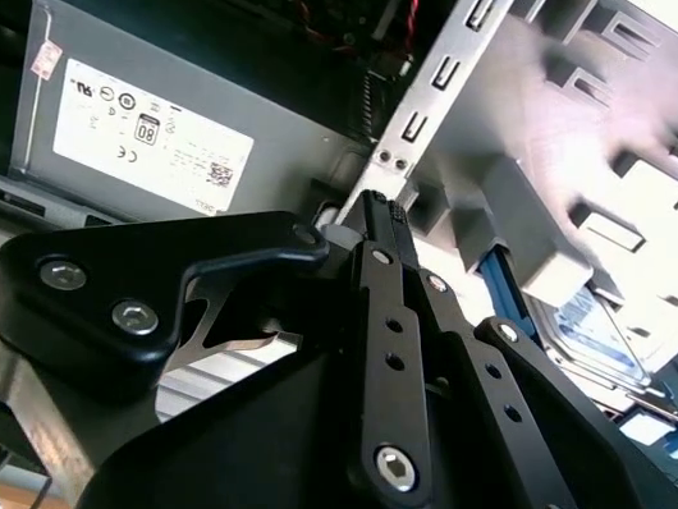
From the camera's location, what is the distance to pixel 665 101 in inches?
13.47

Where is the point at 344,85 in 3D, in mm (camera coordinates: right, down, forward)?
(3, -93, 277)

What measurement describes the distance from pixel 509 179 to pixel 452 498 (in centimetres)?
30.1

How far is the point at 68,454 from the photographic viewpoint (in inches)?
2.67

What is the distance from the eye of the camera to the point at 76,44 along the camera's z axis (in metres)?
0.19

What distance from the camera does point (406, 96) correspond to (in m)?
0.18

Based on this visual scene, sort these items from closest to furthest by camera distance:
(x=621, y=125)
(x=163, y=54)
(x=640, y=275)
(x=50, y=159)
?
(x=163, y=54), (x=50, y=159), (x=621, y=125), (x=640, y=275)

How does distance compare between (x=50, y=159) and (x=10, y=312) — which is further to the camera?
(x=50, y=159)

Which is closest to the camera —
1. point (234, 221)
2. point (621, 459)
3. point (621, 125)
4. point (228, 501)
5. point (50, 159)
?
point (228, 501)

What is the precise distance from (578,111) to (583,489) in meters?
0.32

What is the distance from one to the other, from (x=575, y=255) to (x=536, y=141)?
0.14 metres

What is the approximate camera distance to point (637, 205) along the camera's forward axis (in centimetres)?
38.2

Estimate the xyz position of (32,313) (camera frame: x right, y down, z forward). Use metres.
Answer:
(-0.043, 0.008, 0.071)

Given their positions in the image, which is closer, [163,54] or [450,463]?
[450,463]

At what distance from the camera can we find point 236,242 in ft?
0.34

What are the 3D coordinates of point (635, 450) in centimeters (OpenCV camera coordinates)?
(5.5, 3.6, 9.3)

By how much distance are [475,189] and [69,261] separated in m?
0.34

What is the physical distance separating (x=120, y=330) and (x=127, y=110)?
0.524 feet

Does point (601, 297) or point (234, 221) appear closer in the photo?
point (234, 221)

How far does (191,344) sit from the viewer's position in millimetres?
96

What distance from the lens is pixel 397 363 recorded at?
0.09 m

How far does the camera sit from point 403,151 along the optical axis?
0.636 feet

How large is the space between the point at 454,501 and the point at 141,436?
44mm
